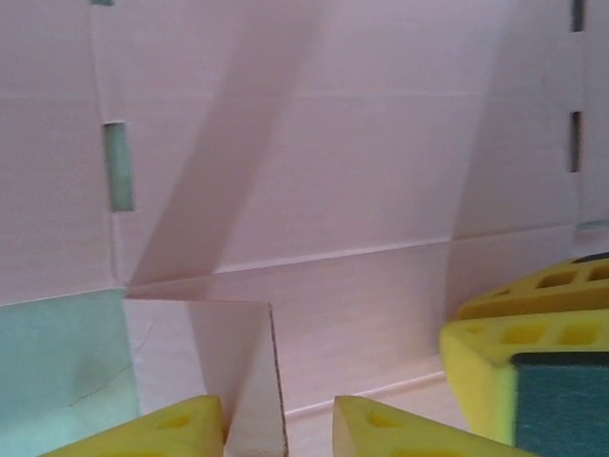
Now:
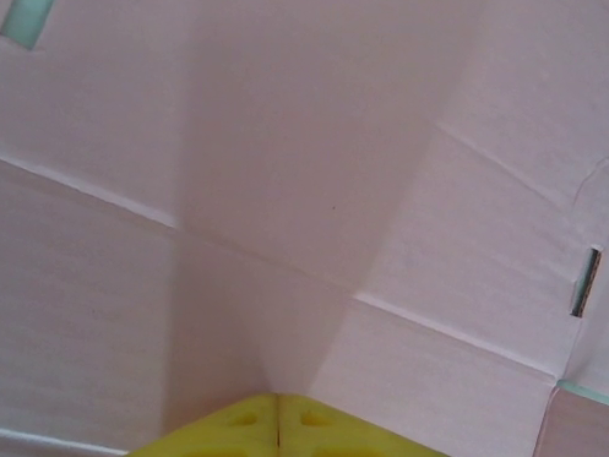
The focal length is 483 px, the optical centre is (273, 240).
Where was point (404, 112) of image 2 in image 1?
[494, 231]
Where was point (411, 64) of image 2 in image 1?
[499, 198]
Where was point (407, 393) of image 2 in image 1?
hidden
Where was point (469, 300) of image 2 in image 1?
hidden
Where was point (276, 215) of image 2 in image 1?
[409, 305]
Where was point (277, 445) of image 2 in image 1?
on the gripper
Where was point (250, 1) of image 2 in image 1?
[400, 168]
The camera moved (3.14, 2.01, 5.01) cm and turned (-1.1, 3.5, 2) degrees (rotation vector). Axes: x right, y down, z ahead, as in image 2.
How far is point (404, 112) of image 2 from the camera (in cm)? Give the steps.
Same point in image 1: (494, 231)
Lens distortion: small
Corrected for the turn = (494, 231) rotated by (1.1, -3.5, -2) degrees = (459, 215)
Disparity in y = 215 − 112 = 103 px
Pixels from centre = 215 − 240 = -25 px
Depth = (focal length × move down − pixels from centre × move ahead) / disparity = (483 × 2.01 − (-25) × 5.01) / 103 = (970.83 − (-125.25)) / 103 = 1096.08 / 103 = 10.6 cm
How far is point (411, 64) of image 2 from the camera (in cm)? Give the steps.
Same point in image 1: (499, 198)
Lens distortion: small
Corrected for the turn = (499, 198) rotated by (1.1, -3.5, -2) degrees = (463, 183)
Disparity in y = 183 − 64 = 119 px
Pixels from centre = 183 − 240 = -57 px
Depth = (focal length × move down − pixels from centre × move ahead) / disparity = (483 × 2.01 − (-57) × 5.01) / 119 = (970.83 − (-285.57)) / 119 = 1256.4 / 119 = 10.6 cm
